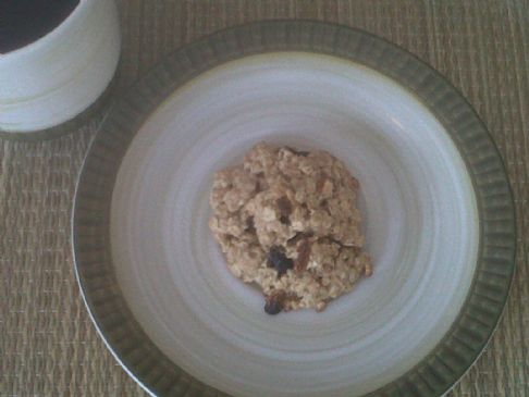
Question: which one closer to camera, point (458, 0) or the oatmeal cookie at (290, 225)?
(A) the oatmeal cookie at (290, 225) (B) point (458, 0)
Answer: (A)

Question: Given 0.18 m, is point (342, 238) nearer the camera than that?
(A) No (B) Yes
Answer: (A)

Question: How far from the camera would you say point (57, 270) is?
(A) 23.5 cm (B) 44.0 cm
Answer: (B)

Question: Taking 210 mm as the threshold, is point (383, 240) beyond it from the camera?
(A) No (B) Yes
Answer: (B)

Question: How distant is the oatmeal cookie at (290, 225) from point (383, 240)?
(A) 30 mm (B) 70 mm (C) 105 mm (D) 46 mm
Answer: (D)

